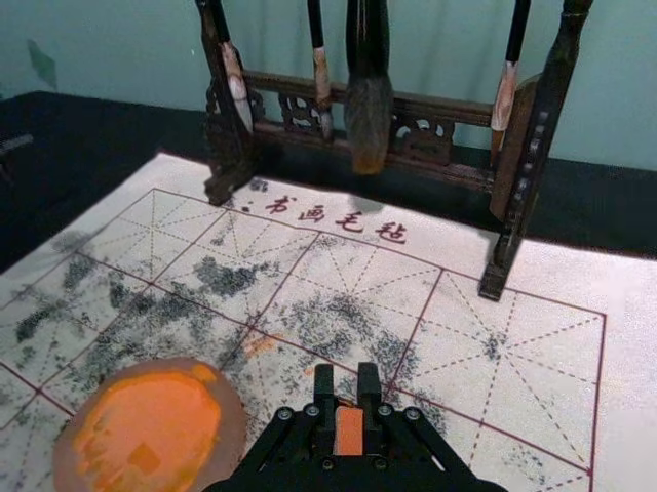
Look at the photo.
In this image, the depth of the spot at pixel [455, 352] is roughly 23.8 cm.
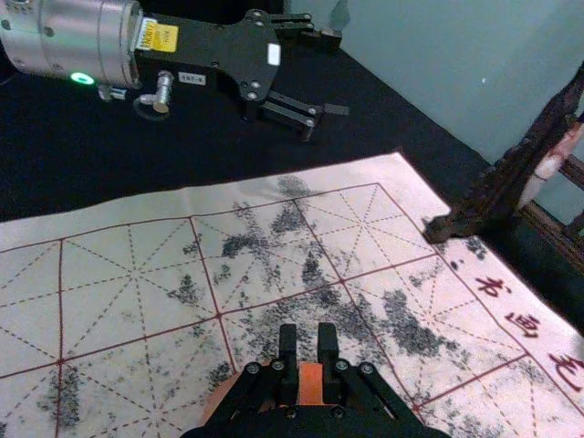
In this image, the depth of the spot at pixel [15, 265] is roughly 25.8 cm.
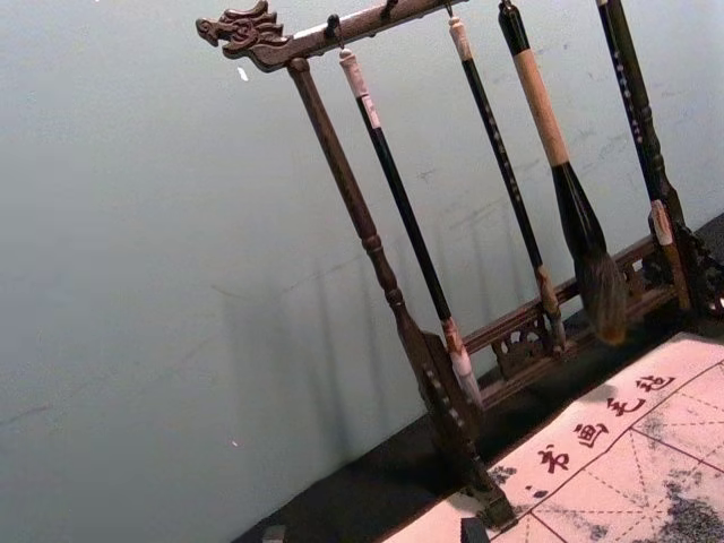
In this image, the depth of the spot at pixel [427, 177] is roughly 34.5 cm.
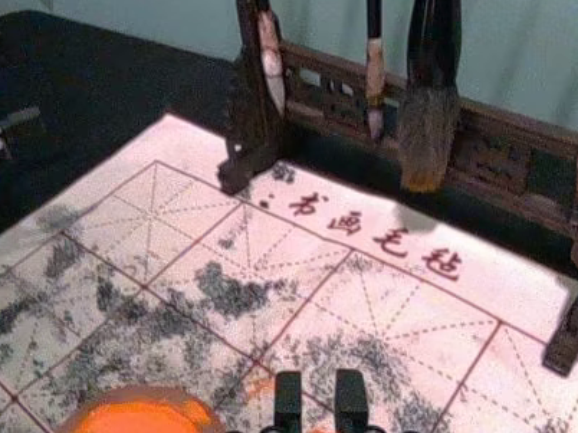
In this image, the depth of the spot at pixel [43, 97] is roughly 57.9 cm.
